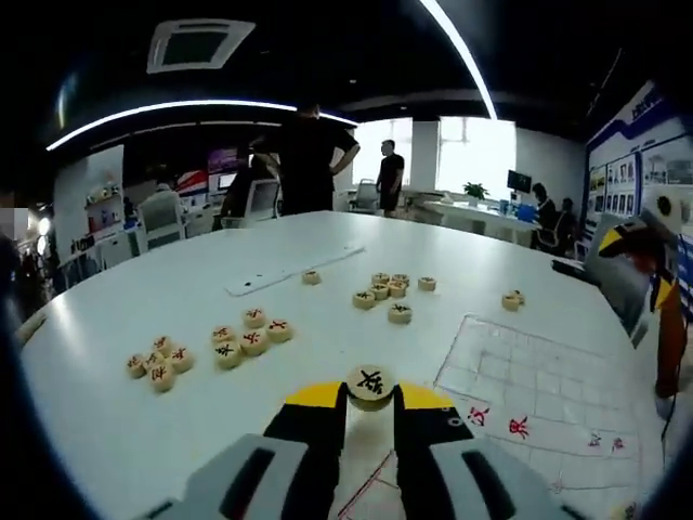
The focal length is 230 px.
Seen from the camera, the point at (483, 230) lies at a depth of 351.1 cm.
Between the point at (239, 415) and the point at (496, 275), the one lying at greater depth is the point at (496, 275).
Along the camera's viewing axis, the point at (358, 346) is 21.1 cm out.
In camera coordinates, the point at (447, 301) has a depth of 29.2 cm.
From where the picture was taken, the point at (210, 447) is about 9.5 cm away.
